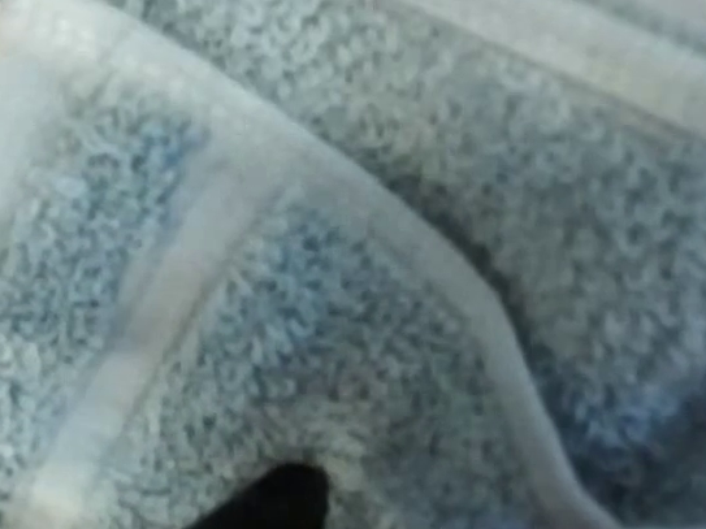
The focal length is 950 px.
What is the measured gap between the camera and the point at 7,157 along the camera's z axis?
0.13 meters

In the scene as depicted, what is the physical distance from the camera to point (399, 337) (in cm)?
12.8

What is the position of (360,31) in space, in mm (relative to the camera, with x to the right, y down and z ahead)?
(1, -29, 123)

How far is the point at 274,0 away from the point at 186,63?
0.046 ft

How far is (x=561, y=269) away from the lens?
0.12 meters

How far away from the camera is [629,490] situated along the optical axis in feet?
0.41

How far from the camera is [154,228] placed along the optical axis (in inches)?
5.19

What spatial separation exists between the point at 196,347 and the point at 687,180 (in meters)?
0.07

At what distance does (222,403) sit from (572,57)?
65mm

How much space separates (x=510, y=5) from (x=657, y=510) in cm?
6.7

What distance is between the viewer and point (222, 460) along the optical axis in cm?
13.5

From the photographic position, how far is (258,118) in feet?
0.41

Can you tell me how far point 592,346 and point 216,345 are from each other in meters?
0.05

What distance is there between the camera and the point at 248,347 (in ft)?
0.43

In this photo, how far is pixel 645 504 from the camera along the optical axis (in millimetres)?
124

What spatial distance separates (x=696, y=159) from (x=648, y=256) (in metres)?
0.01

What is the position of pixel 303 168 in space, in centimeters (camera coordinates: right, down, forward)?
(-0.6, -1.2, 12.6)

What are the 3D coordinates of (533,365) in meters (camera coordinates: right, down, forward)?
(0.024, 0.013, 0.124)
